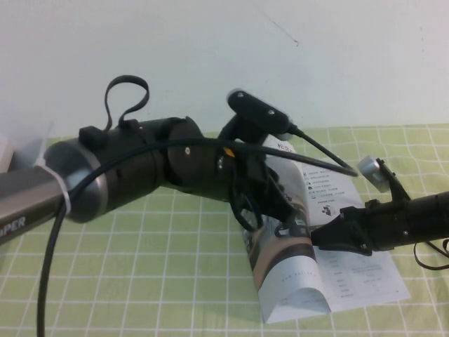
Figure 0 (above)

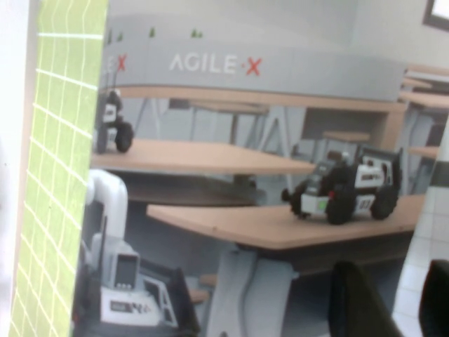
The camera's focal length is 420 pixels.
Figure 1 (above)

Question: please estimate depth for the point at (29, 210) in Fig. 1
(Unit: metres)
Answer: 0.470 m

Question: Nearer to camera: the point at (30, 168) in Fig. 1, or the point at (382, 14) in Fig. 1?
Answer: The point at (382, 14) in Fig. 1

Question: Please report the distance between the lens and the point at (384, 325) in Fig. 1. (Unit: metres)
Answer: 0.085 m

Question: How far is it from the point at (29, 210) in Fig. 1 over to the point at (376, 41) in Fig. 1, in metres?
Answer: 0.431 m

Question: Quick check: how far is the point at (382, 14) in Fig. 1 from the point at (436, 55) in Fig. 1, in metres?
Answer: 0.022 m

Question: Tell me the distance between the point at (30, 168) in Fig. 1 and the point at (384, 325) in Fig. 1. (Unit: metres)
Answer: 0.456 m

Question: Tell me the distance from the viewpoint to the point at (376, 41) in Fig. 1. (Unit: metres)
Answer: 0.137 m

